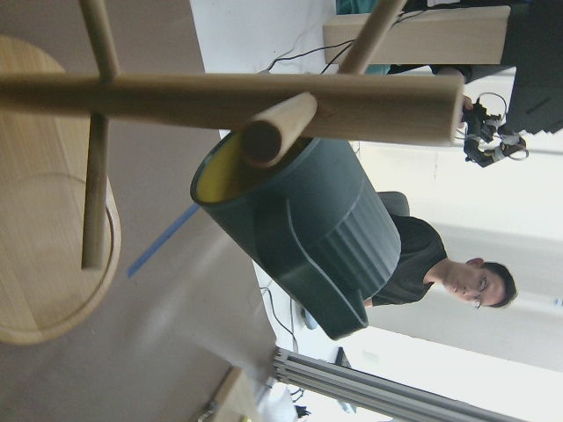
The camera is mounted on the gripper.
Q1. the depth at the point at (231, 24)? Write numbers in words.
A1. Sixty-seven centimetres

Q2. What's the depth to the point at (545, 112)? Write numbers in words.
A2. Eighty-nine centimetres

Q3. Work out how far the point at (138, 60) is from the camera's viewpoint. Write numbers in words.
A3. Thirty-eight centimetres

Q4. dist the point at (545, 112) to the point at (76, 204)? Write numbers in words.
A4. Ninety-six centimetres

